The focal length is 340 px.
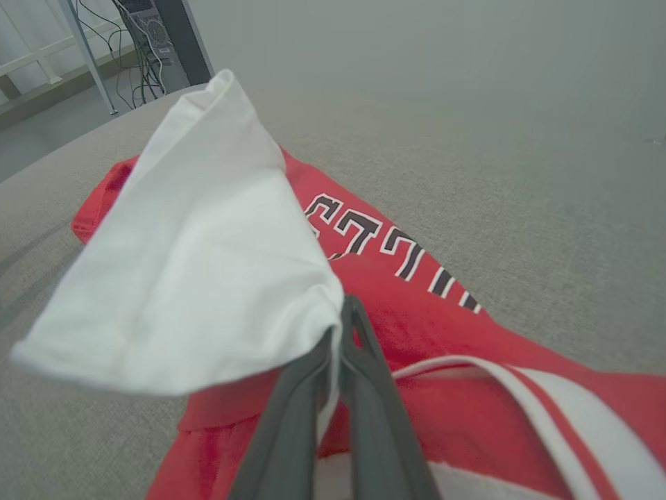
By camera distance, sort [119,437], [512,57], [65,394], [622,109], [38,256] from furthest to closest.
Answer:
[512,57]
[622,109]
[38,256]
[65,394]
[119,437]

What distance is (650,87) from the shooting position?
0.434 metres

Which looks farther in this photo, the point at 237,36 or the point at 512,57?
the point at 237,36

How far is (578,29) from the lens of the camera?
44.9 cm

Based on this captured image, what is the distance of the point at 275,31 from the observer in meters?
0.760

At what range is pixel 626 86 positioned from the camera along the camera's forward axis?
450 mm

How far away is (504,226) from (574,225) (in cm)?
3.7

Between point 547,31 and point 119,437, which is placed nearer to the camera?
point 119,437

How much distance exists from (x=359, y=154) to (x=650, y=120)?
0.439 m

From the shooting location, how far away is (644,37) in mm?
411

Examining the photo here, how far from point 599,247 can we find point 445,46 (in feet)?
1.667

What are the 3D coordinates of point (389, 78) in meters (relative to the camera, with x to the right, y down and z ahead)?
(0.104, -0.318, 0.661)

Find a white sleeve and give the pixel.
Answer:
[200, 257]

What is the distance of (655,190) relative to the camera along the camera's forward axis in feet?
0.677

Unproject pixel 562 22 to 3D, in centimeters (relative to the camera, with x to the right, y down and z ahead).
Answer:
(29.8, -29.6, 45.6)

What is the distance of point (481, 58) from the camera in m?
0.544

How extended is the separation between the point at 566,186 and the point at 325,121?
0.776 feet

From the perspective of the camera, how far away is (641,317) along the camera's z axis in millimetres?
142

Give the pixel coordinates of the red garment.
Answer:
(442,327)
